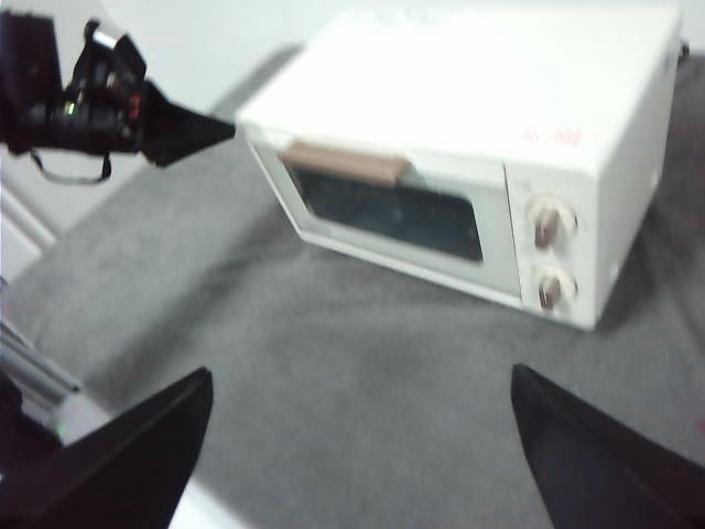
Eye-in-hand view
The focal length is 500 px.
**Question:** Let me check the distance from point (122, 68) to the oven seen at (496, 110). Roughly is fine.
**Answer:** around 32 centimeters

**Question:** In this picture, how far from the camera is the oven seen at (496, 110)? Roughly is fine.
**Answer:** around 39 centimeters

**Question:** What's the distance to point (122, 68) from the camera position? Roughly is fine.
**Answer:** around 44 centimeters

**Question:** Point (610, 196) is how far from the camera? Roughly is fine.
**Answer:** around 36 centimeters

**Question:** Which has the larger depth value, point (368, 123) or point (305, 65)?
**Answer:** point (305, 65)

